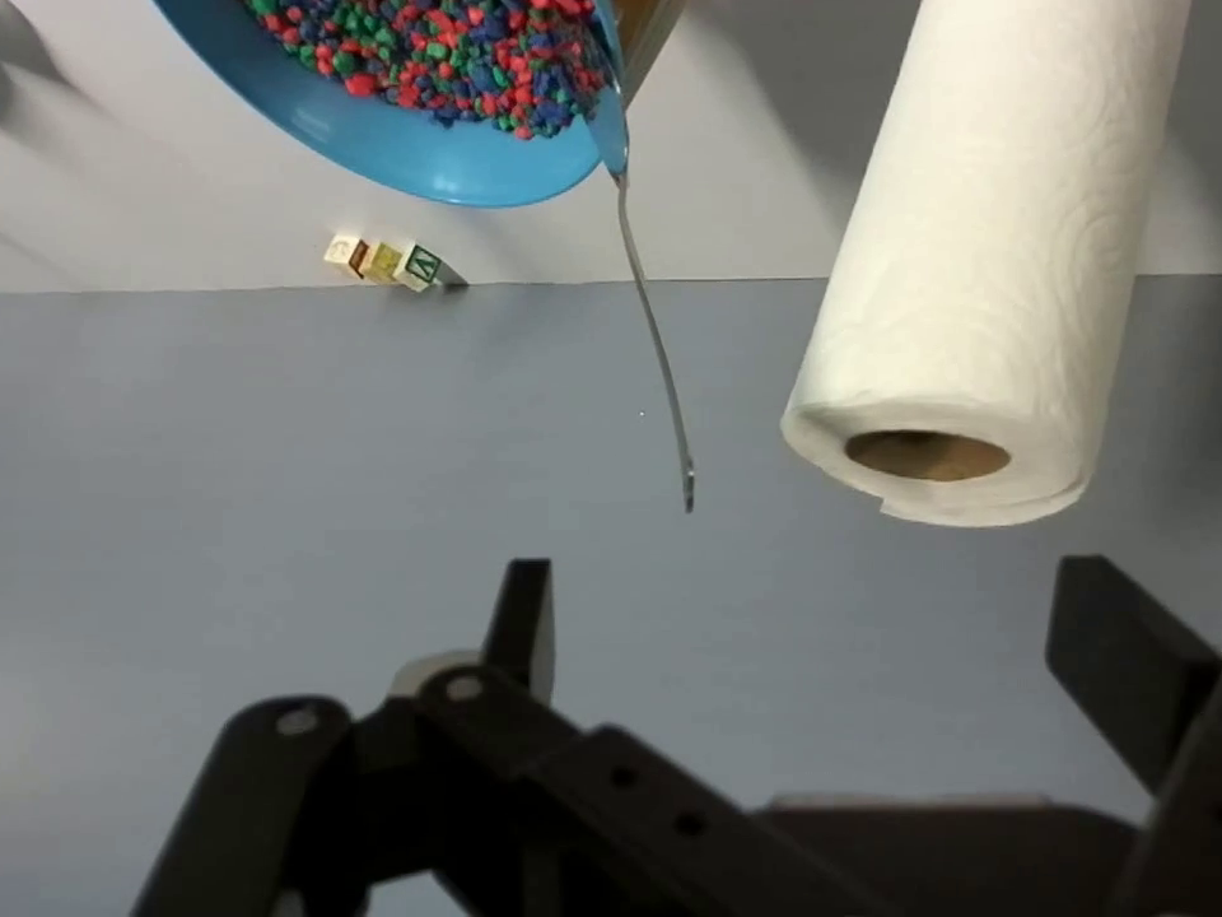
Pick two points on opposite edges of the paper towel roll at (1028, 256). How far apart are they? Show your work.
Physical span ≈ 8.4 cm
Edge pixels: (851, 219), (1134, 278)
Apparent span = √((1134 - 851)² + (278 - 219)²) = 289 px
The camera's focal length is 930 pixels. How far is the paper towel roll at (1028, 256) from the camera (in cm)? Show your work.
Depth = focal length · physical span / apparent span = 930 · 8.4 / 289 = 27.0 cm
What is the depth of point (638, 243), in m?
0.770
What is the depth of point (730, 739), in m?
0.630
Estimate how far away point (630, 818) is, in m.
0.085
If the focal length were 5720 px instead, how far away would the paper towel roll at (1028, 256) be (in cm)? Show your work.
Depth = focal length · physical span / apparent span = 5720 · 8.4 / 289 = 166.3 cm
